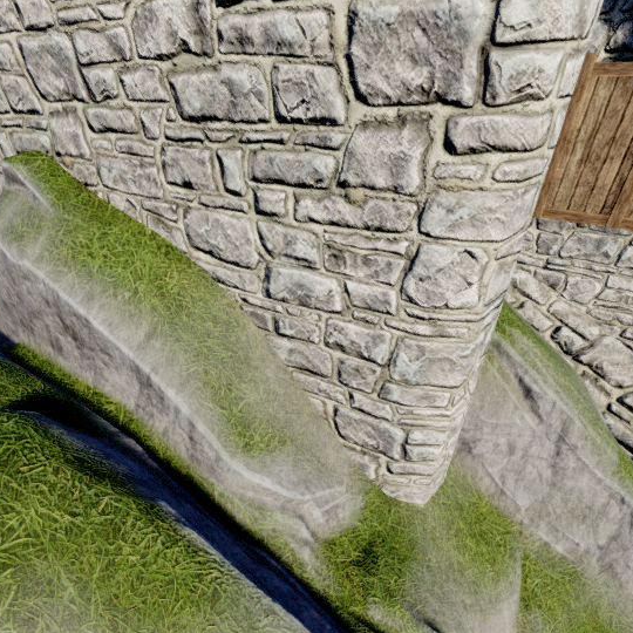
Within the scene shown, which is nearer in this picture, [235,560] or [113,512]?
[113,512]

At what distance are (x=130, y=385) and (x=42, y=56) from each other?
3365 millimetres

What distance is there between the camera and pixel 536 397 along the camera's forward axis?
5189 millimetres

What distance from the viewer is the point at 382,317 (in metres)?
3.38

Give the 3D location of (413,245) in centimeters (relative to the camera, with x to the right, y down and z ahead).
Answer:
(74, -55, 288)

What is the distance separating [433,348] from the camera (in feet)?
11.2

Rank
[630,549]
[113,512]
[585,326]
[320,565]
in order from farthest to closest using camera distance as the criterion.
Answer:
[585,326] → [630,549] → [320,565] → [113,512]

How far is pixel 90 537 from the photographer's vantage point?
248 cm

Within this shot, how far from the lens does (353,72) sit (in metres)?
2.39

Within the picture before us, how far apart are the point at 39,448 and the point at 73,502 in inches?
17.9

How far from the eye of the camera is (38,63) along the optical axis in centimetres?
351

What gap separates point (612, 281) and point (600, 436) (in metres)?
2.53

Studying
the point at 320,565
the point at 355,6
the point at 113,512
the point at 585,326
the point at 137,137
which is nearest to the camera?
the point at 355,6

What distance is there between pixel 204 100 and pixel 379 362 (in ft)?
9.16

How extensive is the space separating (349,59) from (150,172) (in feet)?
7.54

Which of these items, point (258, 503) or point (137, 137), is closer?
point (137, 137)

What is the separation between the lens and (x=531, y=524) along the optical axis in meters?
5.44

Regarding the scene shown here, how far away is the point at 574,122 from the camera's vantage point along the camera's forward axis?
5.23 m

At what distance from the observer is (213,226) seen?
3.67 meters

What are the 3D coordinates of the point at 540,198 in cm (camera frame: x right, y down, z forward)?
(348, -185, 588)

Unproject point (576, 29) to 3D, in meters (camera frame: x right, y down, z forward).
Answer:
(1.47, -1.63, 2.10)

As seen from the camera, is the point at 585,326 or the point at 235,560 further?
the point at 585,326

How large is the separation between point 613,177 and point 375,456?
5.14 m
